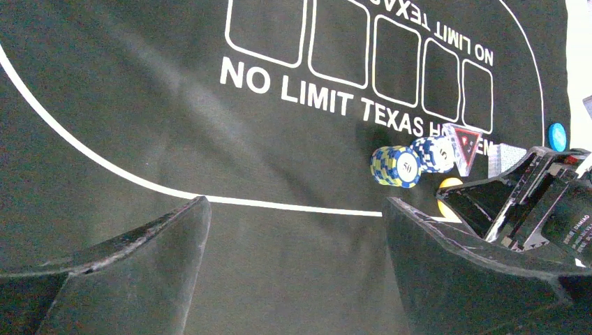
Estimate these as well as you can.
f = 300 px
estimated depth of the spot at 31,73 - 181mm.
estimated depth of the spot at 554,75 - 535mm.
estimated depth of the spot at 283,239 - 255mm.
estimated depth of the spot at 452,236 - 92mm.
